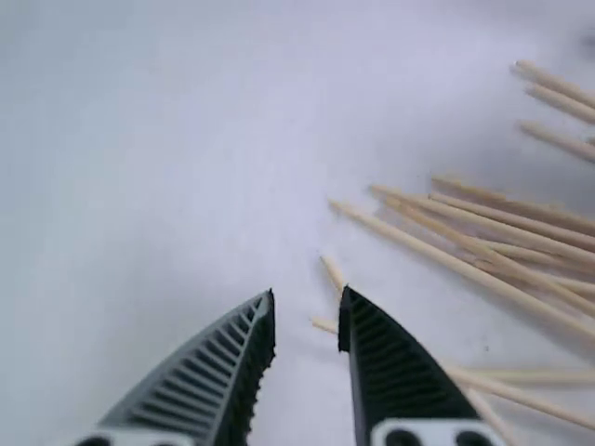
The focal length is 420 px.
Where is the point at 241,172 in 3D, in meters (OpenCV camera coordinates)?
(-0.026, -0.025, 0.231)

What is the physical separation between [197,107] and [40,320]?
0.476 feet

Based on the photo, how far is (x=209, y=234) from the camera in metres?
0.219

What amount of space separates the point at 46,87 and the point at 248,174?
169 mm

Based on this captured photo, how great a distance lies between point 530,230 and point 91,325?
21.4 cm

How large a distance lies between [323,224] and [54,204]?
0.159 m

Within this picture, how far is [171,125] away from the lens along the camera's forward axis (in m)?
0.254

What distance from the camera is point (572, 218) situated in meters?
0.185

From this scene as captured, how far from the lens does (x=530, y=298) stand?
0.574 ft

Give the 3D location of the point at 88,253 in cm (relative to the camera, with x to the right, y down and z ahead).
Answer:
(-10.8, 1.9, 23.0)

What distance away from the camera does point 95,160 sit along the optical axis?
255 mm

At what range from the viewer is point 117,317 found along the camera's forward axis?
8.32 inches

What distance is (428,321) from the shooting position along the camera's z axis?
0.183 meters

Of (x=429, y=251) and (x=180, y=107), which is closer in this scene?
(x=429, y=251)

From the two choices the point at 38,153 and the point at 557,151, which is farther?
the point at 38,153

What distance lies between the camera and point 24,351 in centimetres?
21.4

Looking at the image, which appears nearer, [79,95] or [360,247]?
[360,247]

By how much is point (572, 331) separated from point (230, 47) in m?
0.238

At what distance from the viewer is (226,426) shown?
0.085m

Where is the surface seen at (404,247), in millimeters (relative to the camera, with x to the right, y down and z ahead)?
(54, 14, 198)

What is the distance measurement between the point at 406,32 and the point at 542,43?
72 mm
